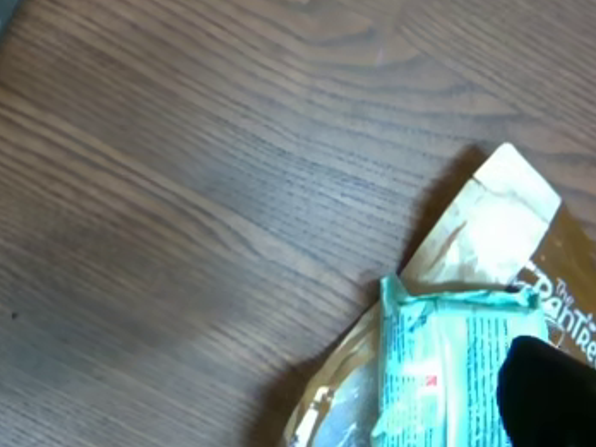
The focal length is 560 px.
Q1. Would the hand remain short of the teal packet @ x=447, y=331 following a 200 millimetres forward move along its axis? Return a boolean.
A1. False

Q2. Is the teal packet @ x=447, y=331 left or right of the robot hand?
A2. Right.

